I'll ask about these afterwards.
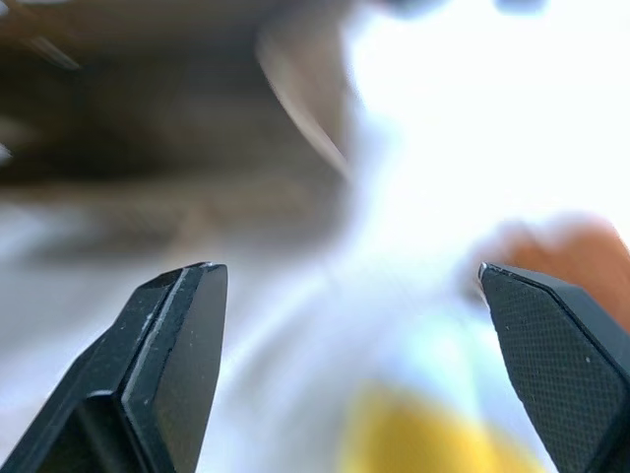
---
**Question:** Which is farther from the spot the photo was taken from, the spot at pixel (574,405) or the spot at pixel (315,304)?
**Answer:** the spot at pixel (315,304)

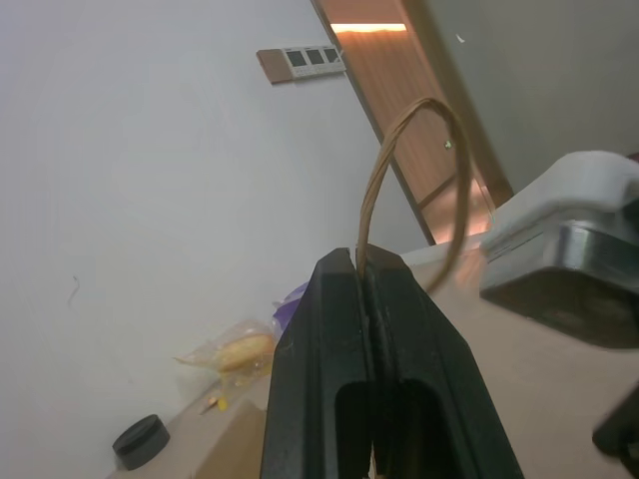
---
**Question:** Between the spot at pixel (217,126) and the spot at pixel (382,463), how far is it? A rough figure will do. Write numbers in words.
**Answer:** eighty-seven centimetres

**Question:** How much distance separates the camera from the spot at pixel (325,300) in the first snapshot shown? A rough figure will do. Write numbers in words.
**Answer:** nineteen centimetres

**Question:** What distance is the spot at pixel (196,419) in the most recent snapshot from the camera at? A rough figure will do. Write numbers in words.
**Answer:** fifty-nine centimetres

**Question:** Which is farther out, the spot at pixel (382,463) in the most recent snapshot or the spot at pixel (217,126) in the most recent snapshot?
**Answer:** the spot at pixel (217,126) in the most recent snapshot

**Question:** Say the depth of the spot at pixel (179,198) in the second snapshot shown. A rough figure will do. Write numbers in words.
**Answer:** seventy-eight centimetres

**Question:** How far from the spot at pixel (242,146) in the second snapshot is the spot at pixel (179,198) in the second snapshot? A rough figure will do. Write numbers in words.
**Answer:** twenty centimetres

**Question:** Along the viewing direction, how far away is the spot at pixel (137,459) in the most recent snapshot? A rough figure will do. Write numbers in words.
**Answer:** fifty-three centimetres

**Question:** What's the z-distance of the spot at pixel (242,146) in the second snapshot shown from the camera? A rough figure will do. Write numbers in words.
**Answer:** eighty-nine centimetres

